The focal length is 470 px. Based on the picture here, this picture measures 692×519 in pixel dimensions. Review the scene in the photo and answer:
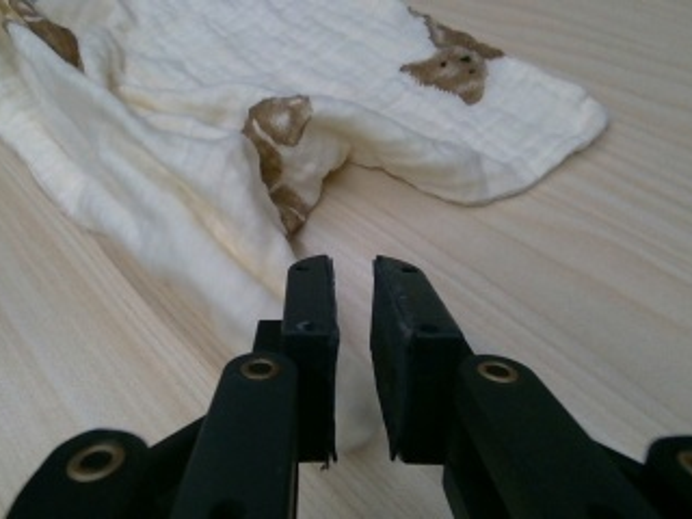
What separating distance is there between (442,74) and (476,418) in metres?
0.18

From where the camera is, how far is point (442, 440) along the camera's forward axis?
76mm

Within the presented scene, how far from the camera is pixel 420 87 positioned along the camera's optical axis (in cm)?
21.2

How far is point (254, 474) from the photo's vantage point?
1.98 inches

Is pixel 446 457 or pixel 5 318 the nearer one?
pixel 446 457

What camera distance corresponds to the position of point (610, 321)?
0.496ft

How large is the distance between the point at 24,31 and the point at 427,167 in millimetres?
182

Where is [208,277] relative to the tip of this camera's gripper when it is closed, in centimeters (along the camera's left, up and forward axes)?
(3.6, 0.2, 1.1)

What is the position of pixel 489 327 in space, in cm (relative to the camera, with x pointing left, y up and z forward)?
(-4.4, -2.1, 15.1)

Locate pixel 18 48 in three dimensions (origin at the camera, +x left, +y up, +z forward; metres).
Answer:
(0.146, 0.094, 0.195)

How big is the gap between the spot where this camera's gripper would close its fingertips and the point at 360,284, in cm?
4.8

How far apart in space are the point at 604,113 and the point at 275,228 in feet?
0.47

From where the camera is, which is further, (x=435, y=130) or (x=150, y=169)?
(x=435, y=130)

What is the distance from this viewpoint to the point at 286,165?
0.17 m

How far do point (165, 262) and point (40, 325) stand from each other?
2.17 inches

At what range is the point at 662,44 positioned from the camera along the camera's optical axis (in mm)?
220

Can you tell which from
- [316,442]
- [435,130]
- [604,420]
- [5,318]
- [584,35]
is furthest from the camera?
[584,35]

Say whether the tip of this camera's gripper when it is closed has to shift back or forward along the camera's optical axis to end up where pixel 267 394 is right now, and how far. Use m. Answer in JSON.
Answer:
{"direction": "back", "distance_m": 0.050}

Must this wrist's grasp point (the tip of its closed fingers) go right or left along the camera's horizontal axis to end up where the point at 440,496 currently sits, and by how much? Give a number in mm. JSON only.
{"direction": "right", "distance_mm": 26}

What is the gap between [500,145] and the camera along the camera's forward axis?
191mm

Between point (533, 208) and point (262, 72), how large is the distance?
13.6 cm

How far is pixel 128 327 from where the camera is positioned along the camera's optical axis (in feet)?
0.50

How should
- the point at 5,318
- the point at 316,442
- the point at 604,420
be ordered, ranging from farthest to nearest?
the point at 5,318, the point at 604,420, the point at 316,442

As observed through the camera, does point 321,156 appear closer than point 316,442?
No

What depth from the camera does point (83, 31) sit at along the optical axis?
24.5 centimetres

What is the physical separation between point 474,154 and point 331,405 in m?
0.13

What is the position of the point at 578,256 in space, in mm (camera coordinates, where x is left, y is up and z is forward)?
(-77, 1, 164)
